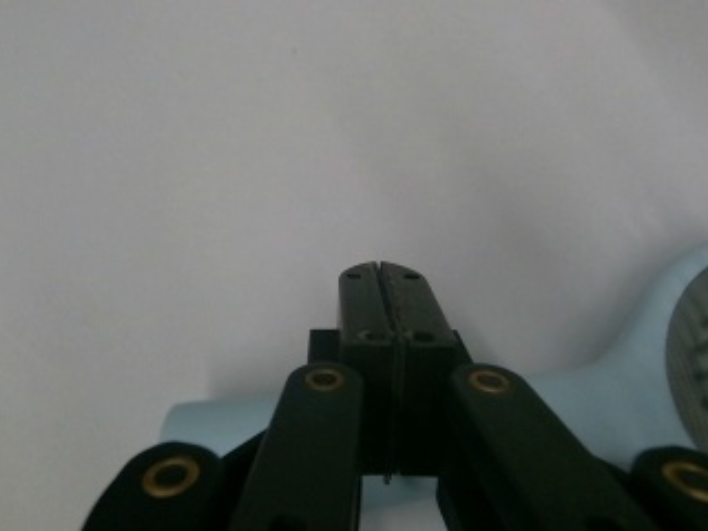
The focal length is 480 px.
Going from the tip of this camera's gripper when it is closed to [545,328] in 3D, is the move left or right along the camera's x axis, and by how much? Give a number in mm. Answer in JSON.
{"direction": "right", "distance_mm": 48}

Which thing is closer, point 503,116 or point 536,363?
point 536,363

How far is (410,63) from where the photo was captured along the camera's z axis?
15.5 cm

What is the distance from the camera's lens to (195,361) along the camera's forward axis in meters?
0.128

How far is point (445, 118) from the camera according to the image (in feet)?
0.489

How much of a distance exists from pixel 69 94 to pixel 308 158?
0.085 meters

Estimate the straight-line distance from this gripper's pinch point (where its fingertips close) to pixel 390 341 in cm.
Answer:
3.8

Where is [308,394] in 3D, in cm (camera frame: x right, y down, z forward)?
(-0.6, 1.8, 6.5)

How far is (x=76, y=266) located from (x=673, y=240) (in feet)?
0.557

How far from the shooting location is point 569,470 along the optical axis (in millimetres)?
54

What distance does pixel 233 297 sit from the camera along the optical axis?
0.437 ft

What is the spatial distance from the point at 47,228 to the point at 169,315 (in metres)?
0.049

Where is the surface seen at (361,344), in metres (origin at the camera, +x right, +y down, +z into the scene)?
(0.001, 0.012, 0.075)

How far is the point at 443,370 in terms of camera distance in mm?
75

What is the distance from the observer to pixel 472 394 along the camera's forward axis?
6.6cm

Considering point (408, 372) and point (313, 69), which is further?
point (313, 69)

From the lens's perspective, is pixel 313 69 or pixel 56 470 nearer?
pixel 56 470

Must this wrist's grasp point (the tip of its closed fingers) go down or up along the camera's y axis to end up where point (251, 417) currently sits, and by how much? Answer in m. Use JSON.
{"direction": "down", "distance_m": 0.024}

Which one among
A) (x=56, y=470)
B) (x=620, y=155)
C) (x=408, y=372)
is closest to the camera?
(x=408, y=372)

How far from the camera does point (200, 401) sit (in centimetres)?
11.8

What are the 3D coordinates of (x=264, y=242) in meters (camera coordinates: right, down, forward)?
(-0.026, -0.007, 0.138)

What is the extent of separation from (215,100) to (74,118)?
4.7cm

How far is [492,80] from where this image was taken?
0.501 ft

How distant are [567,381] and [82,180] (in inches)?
5.66

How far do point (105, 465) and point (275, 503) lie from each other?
0.096 m

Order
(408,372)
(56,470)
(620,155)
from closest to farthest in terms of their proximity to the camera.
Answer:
1. (408,372)
2. (56,470)
3. (620,155)

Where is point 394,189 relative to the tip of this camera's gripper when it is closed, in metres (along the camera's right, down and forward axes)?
(0.009, -0.029, 0.030)
